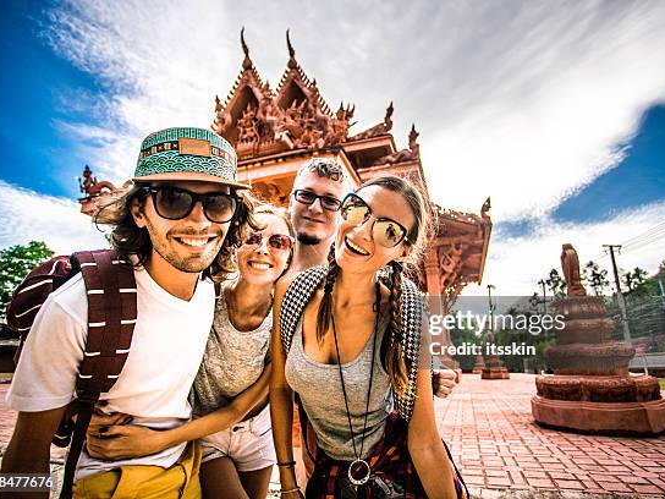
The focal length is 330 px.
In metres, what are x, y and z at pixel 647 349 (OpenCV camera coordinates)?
(33.21, 10.48, 33.53)

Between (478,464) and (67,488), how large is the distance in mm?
3649

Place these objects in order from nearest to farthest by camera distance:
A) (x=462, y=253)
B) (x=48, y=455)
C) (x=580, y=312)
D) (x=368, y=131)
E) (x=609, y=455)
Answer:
(x=48, y=455), (x=609, y=455), (x=580, y=312), (x=368, y=131), (x=462, y=253)

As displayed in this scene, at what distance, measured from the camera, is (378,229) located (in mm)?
1647

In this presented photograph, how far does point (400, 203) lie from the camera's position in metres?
1.70

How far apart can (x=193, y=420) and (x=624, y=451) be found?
4.86 m

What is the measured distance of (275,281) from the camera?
2.15 metres

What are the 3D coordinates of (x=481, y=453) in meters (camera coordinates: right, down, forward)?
(1.76, 2.40, 3.84)

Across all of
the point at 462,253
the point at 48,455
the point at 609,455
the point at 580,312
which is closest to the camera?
the point at 48,455

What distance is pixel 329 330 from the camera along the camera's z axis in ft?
5.74

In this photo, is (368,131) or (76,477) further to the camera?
(368,131)

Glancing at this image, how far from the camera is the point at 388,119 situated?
23.5 feet

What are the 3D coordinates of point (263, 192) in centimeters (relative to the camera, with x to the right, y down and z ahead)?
(-126, -105, 620)

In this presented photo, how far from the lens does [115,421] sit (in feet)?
4.58

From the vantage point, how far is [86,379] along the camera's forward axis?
4.29 feet

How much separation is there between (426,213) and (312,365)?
1.04m

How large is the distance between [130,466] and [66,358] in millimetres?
497

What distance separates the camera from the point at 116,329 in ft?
4.37

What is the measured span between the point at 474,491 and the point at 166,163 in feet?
11.2

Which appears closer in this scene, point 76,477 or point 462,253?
point 76,477

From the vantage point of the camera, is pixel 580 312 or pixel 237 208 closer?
pixel 237 208

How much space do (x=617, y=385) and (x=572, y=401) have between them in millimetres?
622

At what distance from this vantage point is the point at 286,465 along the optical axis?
1643mm
